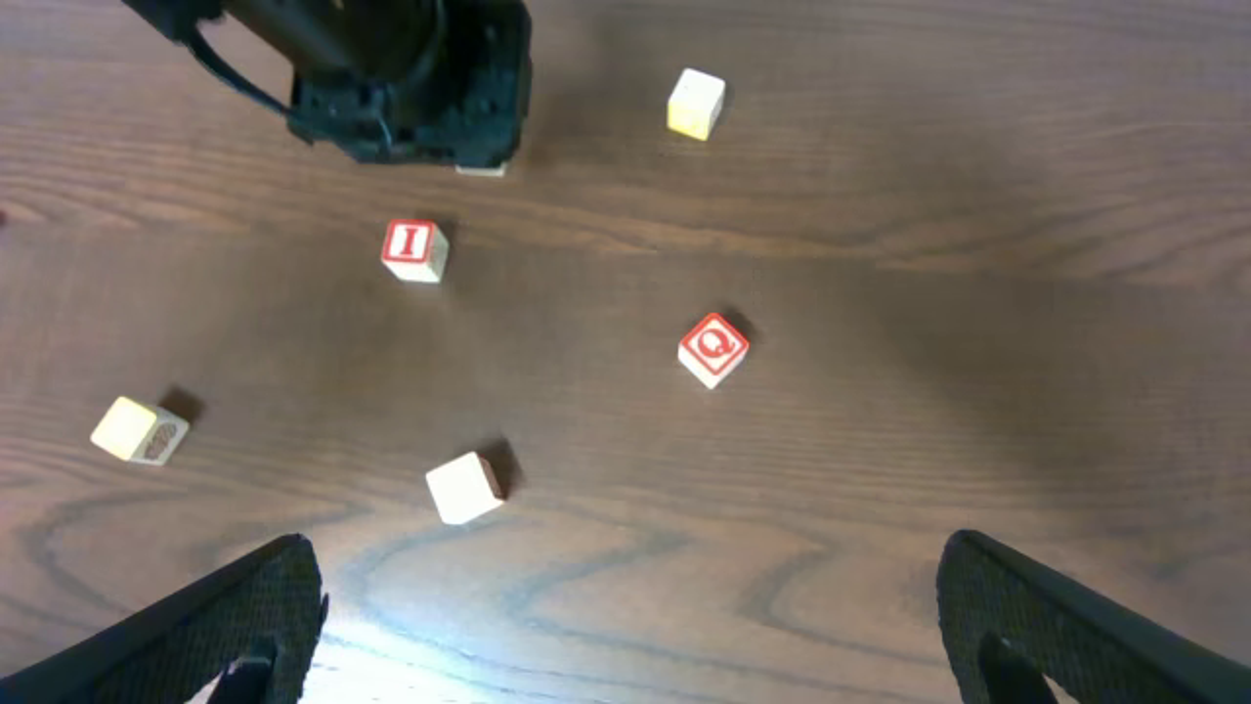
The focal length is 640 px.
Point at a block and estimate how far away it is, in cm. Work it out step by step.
Location: (714, 345)
Endpoints: (692, 371), (733, 329)
Apparent span = √((733 - 692)² + (371 - 329)²) = 59 px
Physical span ≈ 3.5 cm
Depth = focal length × physical span / apparent span = 640 × 3.5 / 59 = 38.0 cm
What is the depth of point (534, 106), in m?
0.46
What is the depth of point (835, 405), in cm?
38.9
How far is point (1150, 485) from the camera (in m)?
0.36
